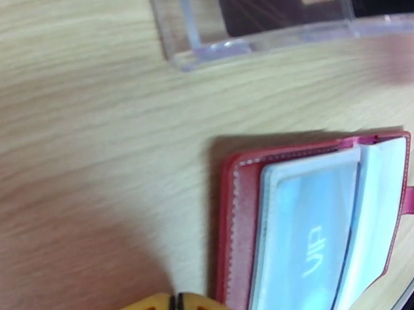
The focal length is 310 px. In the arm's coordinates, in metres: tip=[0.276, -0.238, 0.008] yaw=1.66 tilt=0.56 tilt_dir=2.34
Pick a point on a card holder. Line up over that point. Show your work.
Card holder: at (315, 231)
Where the gripper would land: (173, 297)
Gap right in the picture ≈ 0.054 m
Gap up in the picture ≈ 0.016 m
Picture right, in the arm's axes = (cos(yaw), sin(yaw)) = (cos(1.66), sin(1.66)) = (-0.089, 0.996)
Picture up, in the arm's axes = (-sin(yaw), cos(yaw)) = (-0.996, -0.089)
Move = gap right × picture right + gap up × picture up = 0.054 × (-0.089, 0.996) + 0.016 × (-0.996, -0.089) = (-0.021, 0.052) m
Target = tip + move = (0.276, -0.238) + (-0.021, 0.052) = (0.255, -0.186) m
Length of the move = √((-0.021)² + 0.052²) = 0.056 m
Lined up to begin with (within 0.02 m)? 0.056 ≥ 0.02, so no
